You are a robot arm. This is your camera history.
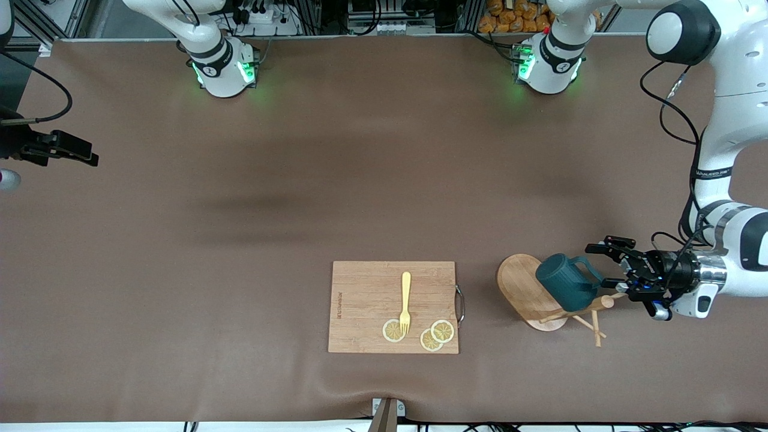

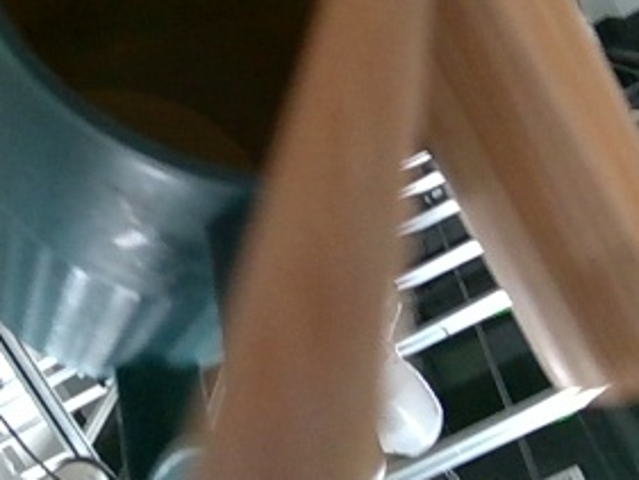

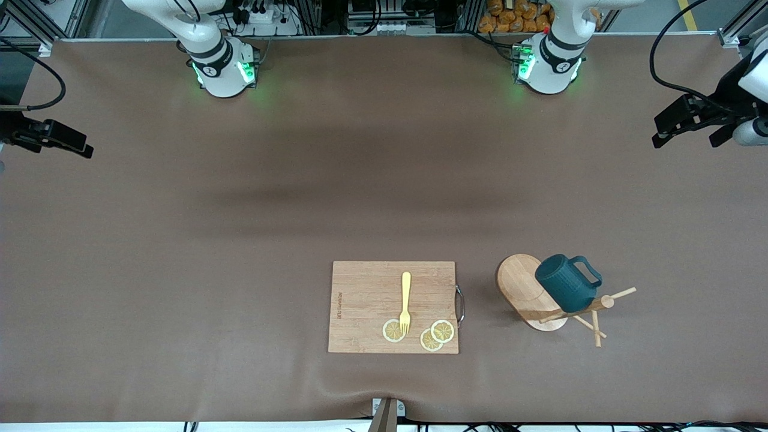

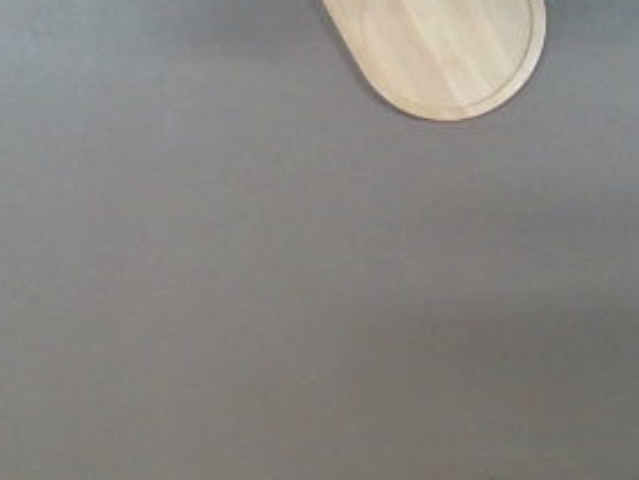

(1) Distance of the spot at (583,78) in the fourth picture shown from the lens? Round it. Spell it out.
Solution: Sixty-three centimetres
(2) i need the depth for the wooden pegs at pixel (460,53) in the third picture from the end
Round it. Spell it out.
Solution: Ten centimetres
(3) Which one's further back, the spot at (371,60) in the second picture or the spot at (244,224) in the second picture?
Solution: The spot at (244,224) in the second picture
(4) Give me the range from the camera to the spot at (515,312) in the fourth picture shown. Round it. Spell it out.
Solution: Sixty-six centimetres
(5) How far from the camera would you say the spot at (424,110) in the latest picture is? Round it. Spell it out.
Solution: Sixty-two centimetres
